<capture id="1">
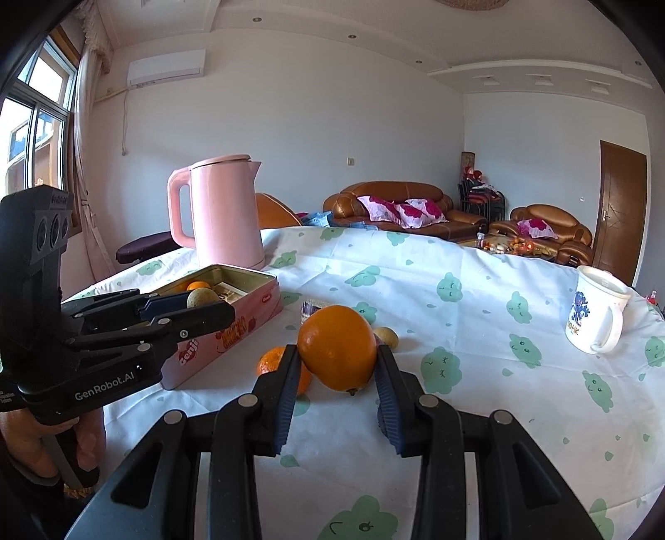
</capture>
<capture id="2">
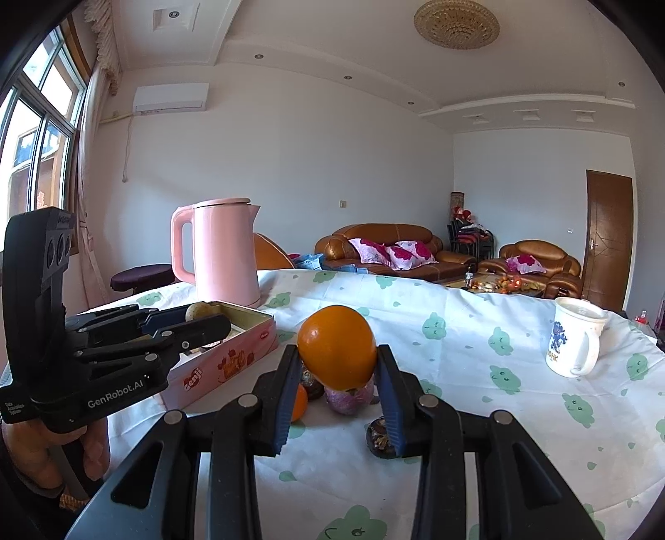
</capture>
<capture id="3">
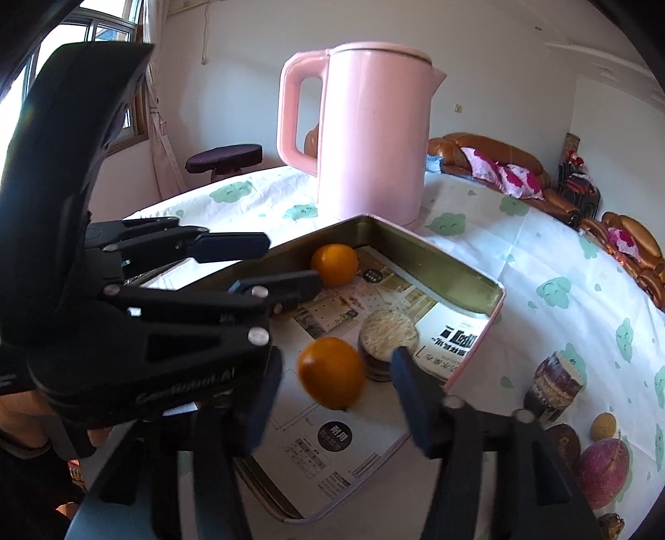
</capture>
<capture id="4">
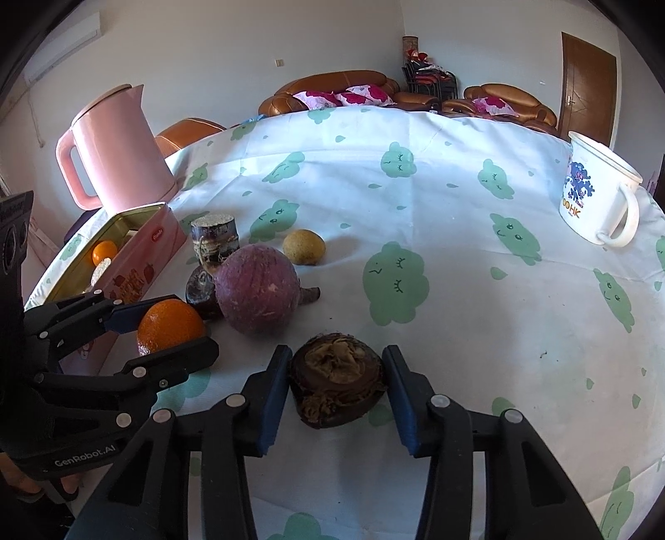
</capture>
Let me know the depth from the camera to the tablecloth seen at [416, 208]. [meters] 0.21 m
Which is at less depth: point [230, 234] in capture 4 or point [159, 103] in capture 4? point [230, 234] in capture 4
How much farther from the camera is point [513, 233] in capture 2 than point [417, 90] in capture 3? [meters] 3.17 m
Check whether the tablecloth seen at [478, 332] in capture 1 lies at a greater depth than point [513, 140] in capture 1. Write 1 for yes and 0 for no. 0
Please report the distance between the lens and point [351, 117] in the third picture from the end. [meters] 2.83 m
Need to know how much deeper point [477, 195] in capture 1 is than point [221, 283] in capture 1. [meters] 2.93 m
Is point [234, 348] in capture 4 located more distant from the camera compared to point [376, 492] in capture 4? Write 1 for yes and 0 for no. 1
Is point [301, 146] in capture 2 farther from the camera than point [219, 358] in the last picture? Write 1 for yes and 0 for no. 1
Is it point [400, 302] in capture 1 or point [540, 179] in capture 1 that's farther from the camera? point [540, 179] in capture 1
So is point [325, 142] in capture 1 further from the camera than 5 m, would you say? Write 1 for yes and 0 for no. 0
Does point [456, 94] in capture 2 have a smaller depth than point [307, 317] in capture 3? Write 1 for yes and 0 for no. 0
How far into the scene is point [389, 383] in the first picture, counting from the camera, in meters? 0.09 m
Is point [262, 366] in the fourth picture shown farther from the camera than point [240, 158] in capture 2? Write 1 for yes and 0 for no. 0
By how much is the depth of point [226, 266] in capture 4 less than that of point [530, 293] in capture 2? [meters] 1.56 m
